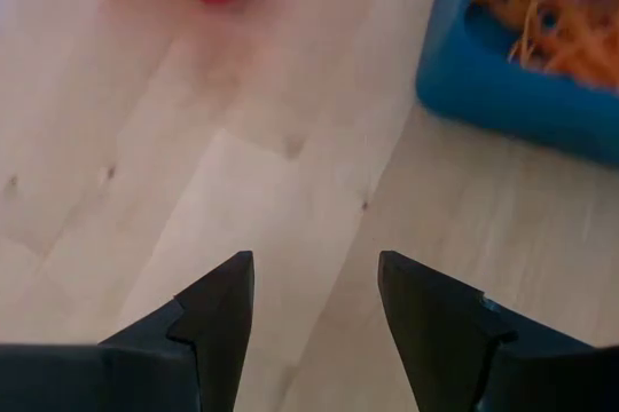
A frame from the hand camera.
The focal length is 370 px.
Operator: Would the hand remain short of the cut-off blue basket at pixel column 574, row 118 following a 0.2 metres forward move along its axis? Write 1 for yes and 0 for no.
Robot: 0
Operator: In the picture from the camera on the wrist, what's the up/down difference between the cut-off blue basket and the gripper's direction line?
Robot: up by 0.037 metres
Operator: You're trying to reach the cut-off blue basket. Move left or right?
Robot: right
